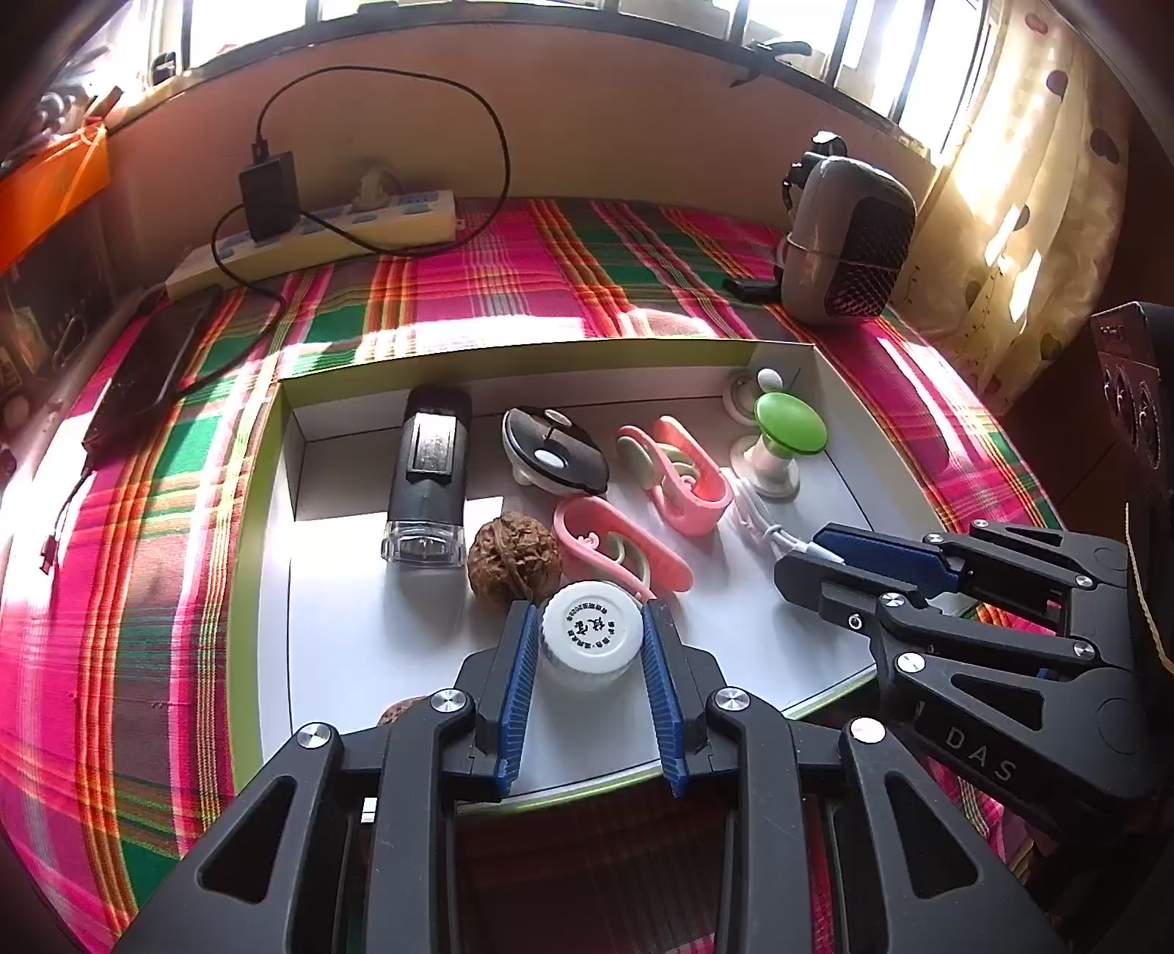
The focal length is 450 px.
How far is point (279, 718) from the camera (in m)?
0.095
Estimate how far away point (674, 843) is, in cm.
10.1
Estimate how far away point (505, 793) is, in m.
0.067
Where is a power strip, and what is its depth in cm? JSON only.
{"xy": [422, 216], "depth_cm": 27.0}
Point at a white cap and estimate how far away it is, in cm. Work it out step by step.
Pixel: (593, 627)
Opposite edges: (592, 580), (592, 685)
Span in pixels = 685 - 580 = 105 px
Real span ≈ 2.8 cm
Depth = focal length × real span / span in pixels = 450 × 2.8 / 105 = 12.0 cm
